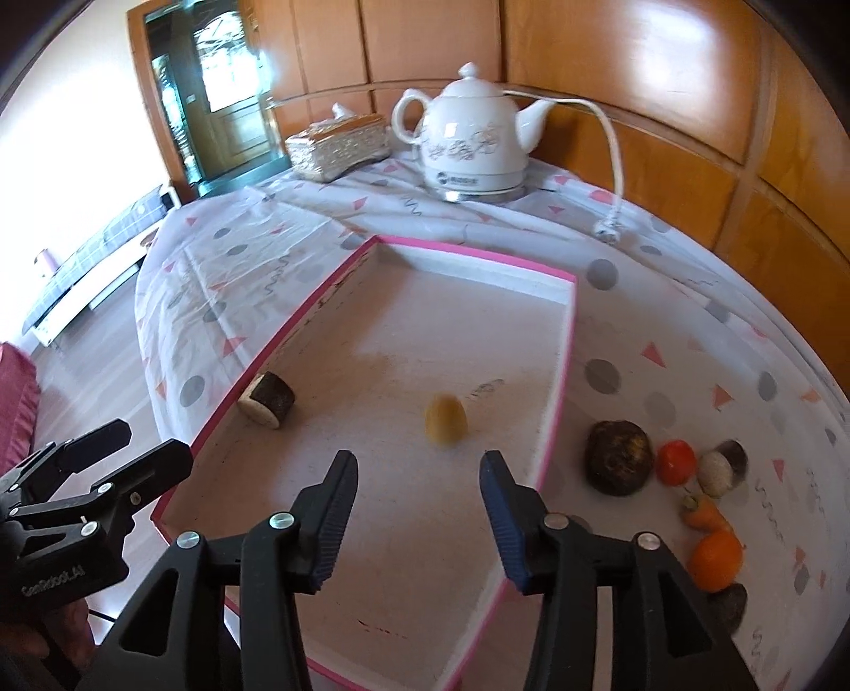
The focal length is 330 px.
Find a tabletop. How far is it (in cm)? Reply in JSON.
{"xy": [691, 330], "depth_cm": 22.6}
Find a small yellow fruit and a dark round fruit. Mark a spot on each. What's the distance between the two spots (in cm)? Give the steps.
Small yellow fruit: at (447, 420), depth ≈ 17.6 cm
Dark round fruit: at (619, 458), depth ≈ 15.1 cm
Gap across the image ≈ 9.8 cm
Depth gap = 17.6 - 15.1 = 2.5 cm
Straight-line distance = √(gap across the image² + depth gap²) = √(9.8² + 2.5²) = 10.1 cm
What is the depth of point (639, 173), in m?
0.30
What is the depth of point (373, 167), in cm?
51.4
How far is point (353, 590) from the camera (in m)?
0.14
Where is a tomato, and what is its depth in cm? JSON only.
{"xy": [676, 461], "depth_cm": 14.9}
